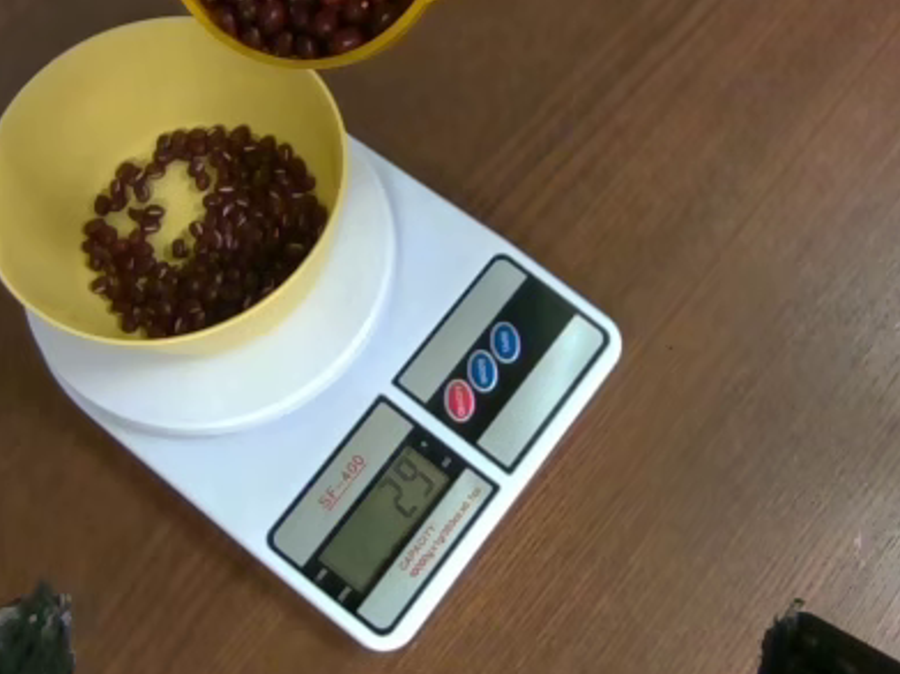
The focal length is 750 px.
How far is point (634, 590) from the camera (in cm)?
27.8
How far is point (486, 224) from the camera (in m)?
0.323
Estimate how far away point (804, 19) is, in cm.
34.7
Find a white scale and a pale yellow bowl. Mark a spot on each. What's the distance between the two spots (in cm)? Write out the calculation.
White scale: at (357, 438), depth ~ 27.5 cm
Pale yellow bowl: at (146, 81), depth ~ 26.9 cm
Gap across the image ~ 15.0 cm
Depth gap = 27.5 - 26.9 = 0.6 cm
Distance = sqrt(gap across the image**2 + depth gap**2) = sqrt(15.0**2 + 0.6**2) = 15.0 cm
